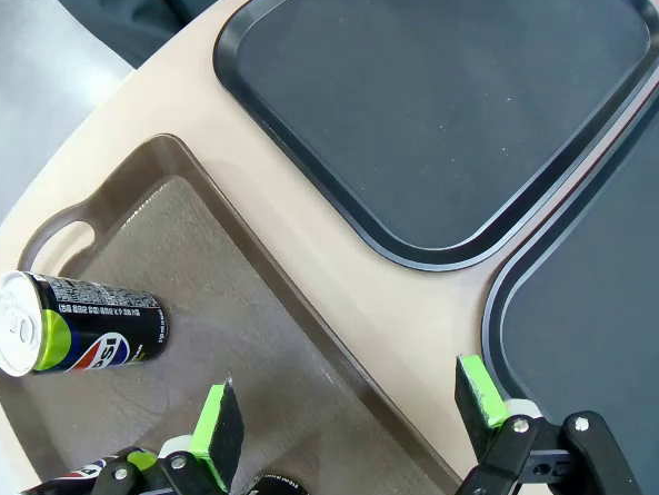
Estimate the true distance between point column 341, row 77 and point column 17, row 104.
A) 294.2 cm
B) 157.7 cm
B

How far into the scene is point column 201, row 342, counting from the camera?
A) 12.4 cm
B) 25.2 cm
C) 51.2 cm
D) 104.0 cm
B

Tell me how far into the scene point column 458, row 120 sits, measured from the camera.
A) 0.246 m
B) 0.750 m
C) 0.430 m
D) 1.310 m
A

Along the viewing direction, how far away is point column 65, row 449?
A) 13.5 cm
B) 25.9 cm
B

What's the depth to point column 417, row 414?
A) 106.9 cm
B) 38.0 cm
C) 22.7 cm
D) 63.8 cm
C

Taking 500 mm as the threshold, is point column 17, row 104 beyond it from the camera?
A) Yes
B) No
A

